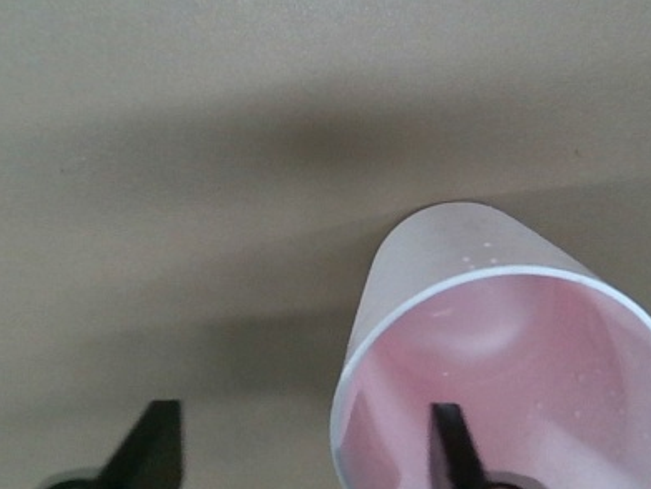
1. Give the pixel coordinates of the pink cup.
(x=507, y=333)
